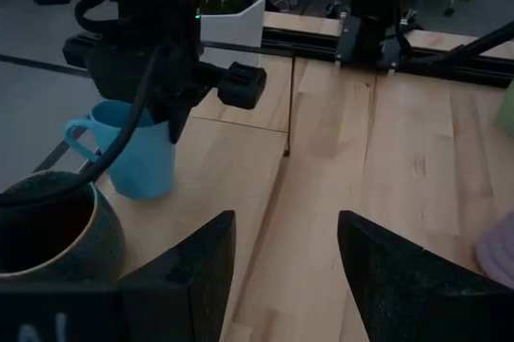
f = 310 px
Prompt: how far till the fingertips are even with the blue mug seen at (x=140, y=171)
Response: 220 millimeters

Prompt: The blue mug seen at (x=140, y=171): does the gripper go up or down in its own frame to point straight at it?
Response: down

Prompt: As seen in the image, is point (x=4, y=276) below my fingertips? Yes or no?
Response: yes

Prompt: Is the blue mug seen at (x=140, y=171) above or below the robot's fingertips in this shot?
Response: above

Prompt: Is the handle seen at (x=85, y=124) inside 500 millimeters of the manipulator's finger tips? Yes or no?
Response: yes

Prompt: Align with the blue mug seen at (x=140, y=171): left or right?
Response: left

